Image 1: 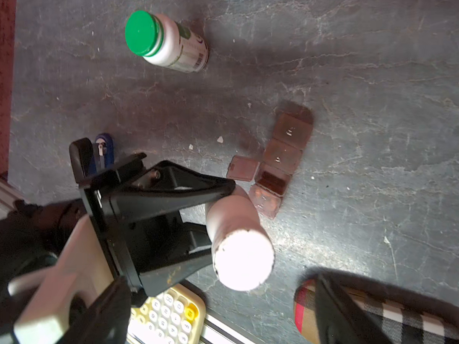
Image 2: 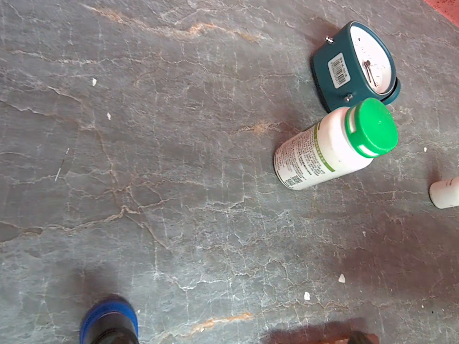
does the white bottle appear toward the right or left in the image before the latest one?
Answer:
left
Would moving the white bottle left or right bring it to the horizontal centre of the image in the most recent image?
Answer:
left
